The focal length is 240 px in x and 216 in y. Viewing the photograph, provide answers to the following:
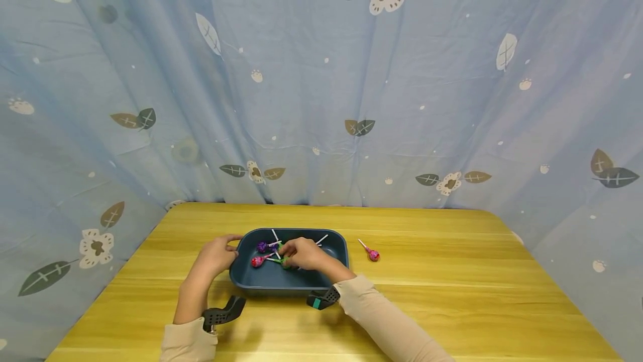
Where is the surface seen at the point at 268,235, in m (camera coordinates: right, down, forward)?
(-0.140, 0.152, 0.601)

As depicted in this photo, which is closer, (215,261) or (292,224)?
(215,261)

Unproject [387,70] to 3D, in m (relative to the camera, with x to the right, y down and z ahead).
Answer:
(0.132, -0.254, 0.491)

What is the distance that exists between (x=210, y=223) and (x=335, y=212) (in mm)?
363

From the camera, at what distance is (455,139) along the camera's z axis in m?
0.587

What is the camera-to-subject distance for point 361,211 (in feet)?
2.400

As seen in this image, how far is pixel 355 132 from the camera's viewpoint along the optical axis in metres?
0.584

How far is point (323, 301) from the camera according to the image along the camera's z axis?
1.317 feet

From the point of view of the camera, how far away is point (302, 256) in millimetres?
477

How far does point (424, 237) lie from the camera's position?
64.8 centimetres

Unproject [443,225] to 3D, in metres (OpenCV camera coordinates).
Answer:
(0.344, 0.140, 0.686)

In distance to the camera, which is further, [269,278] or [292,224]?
[292,224]

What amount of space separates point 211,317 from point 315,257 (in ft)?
0.651

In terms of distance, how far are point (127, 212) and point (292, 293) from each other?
17.10 inches

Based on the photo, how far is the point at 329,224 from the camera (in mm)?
681

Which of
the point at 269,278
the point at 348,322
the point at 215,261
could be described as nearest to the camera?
the point at 215,261

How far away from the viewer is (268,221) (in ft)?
2.254

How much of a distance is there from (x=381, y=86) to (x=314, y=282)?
0.492 meters

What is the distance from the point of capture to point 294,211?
72.8 centimetres

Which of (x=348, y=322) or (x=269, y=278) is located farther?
(x=269, y=278)

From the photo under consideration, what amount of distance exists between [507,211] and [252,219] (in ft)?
2.404

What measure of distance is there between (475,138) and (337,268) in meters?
0.515

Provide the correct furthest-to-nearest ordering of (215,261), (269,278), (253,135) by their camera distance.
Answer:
(253,135)
(269,278)
(215,261)
